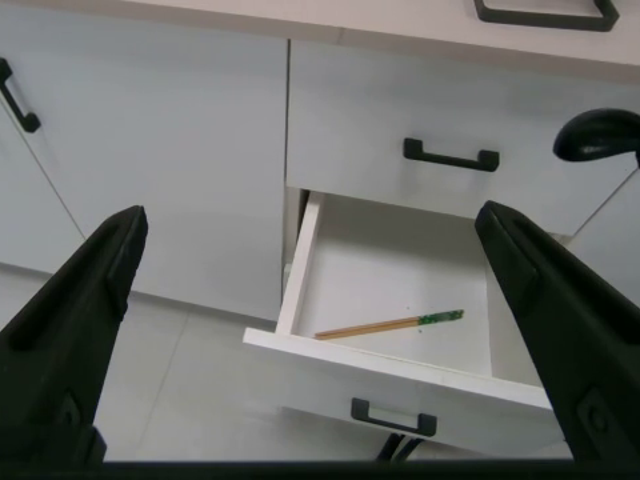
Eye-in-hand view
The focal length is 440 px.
the point at (x=356, y=320) depth from viewpoint:
67.9 centimetres.
the point at (x=124, y=132) depth from viewpoint:
57.0 centimetres.
the point at (x=352, y=224) depth from viewpoint:
78.6 centimetres.
